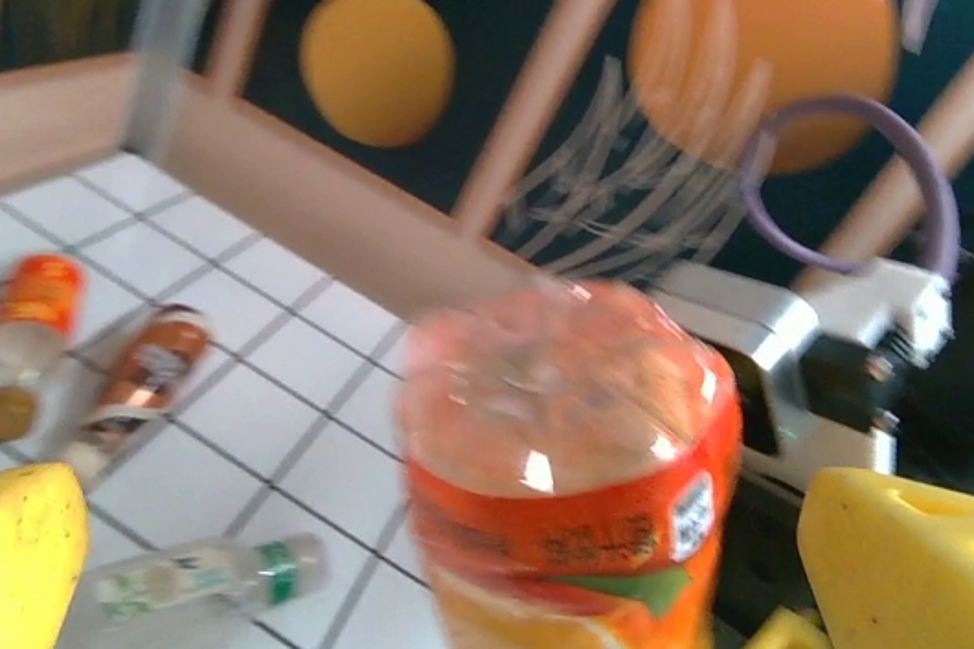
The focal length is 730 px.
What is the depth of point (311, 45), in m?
0.832
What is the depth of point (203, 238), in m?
0.807
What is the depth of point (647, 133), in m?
0.738
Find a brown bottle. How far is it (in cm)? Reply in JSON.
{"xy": [155, 363], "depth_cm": 55.8}
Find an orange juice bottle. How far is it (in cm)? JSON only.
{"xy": [572, 427], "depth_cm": 11.3}
